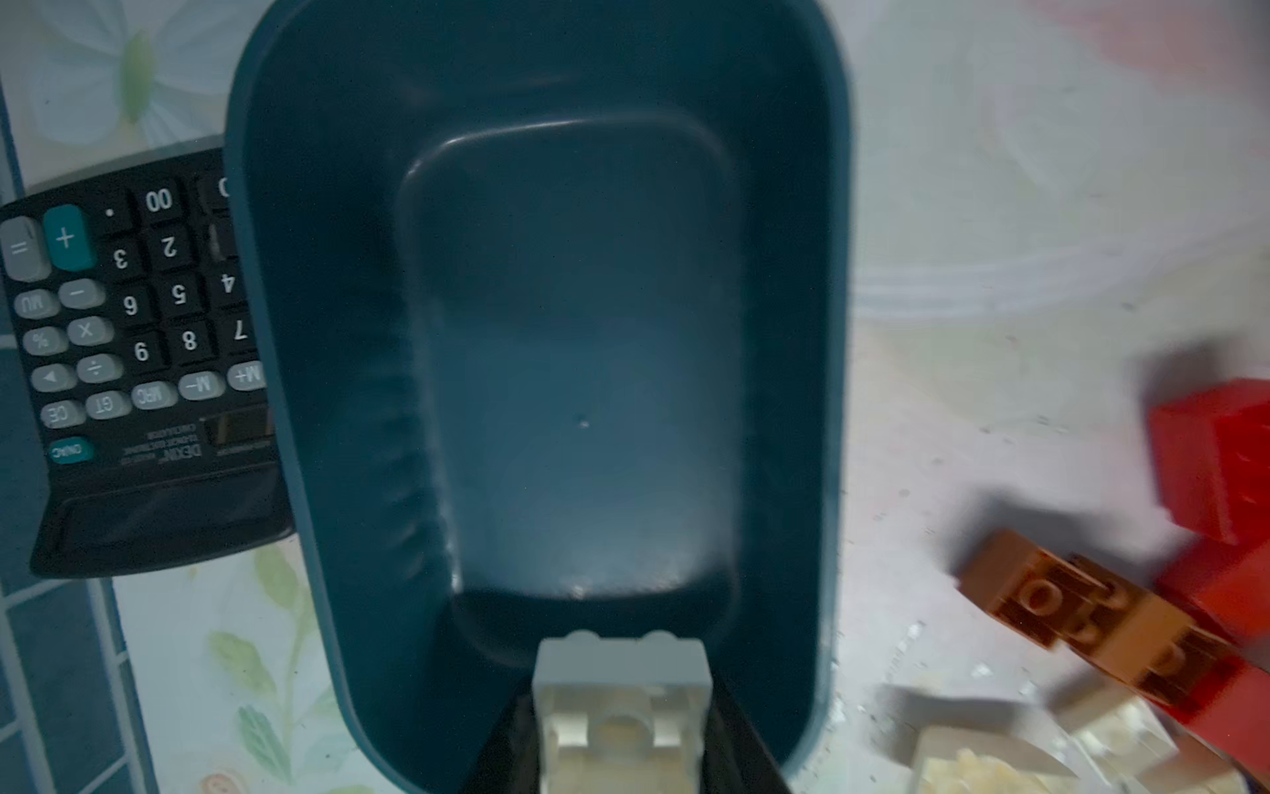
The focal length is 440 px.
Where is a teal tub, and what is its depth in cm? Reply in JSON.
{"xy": [321, 356], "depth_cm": 14.5}
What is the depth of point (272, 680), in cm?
22.9
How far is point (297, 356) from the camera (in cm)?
13.6
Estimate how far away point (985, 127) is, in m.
0.164
